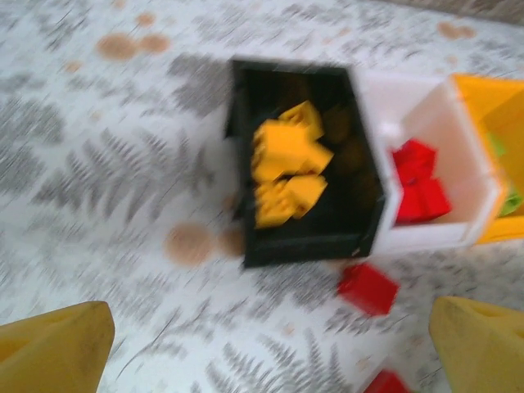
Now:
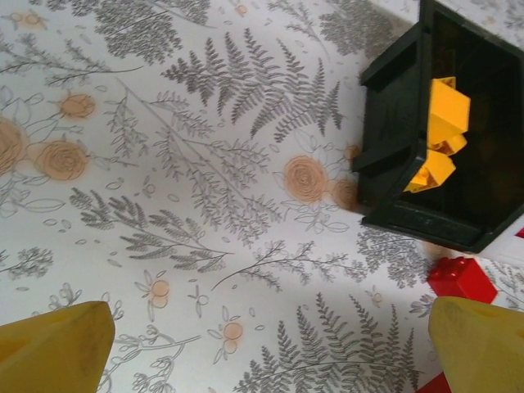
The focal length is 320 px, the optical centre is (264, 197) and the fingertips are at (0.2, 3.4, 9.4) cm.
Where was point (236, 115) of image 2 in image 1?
[109, 211]
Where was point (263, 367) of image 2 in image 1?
out of view
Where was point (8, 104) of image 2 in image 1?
out of view
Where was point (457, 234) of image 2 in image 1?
[338, 247]
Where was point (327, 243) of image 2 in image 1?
[224, 294]
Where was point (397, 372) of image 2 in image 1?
[329, 391]
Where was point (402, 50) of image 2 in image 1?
[230, 106]
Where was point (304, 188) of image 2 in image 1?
[190, 252]
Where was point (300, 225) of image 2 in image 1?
[193, 287]
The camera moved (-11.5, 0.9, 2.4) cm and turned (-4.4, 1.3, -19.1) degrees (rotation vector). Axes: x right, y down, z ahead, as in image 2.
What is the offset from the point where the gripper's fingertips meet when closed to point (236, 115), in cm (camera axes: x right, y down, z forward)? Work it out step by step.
Match in image 1: (109, 211)
Lens distortion: small
Corrected for the turn = (109, 211) rotated by (4.4, -1.3, 19.1) degrees = (107, 133)
Shift in x = 107 - 236 = -129 px
Pixels from centre = 107 - 264 = -157 px
Depth = (focal length · move right - pixels from centre · move ahead) / shift = (320 · (-11.5) - (-157) · 2.4) / (-129) = (-3680 - (-376.8)) / (-129) = -3303.2 / (-129) = 25.6 cm
Right of the camera = (x - centre x) · depth / focal length = (236 - 264) · 25.6 / 320 = -2.2 cm
Down from the camera = (y - centre y) · depth / focal length = (115 - 197) · 25.6 / 320 = -6.6 cm
Offset = (right, down, depth) - fingertips = (-2.2, -6.6, 25.6) - (0.2, 3.4, 9.4) = (-2.4, -10.0, 16.2) cm
Between the fingers? no
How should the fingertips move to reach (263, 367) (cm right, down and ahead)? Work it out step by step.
Match in image 1: out of view, so can't triangulate
Estimated depth ≈ 22.2 cm
Right of the camera = (x - centre x) · depth / focal length = (263 - 264) · 22.2 / 320 = -0.1 cm
Down from the camera = (y - centre y) · depth / focal length = (367 - 197) · 22.2 / 320 = 11.8 cm
Offset = (right, down, depth) - fingertips = (-0.1, 11.8, 22.2) - (0.2, 3.4, 9.4) = (-0.3, 8.4, 12.8) cm
Between the fingers? no
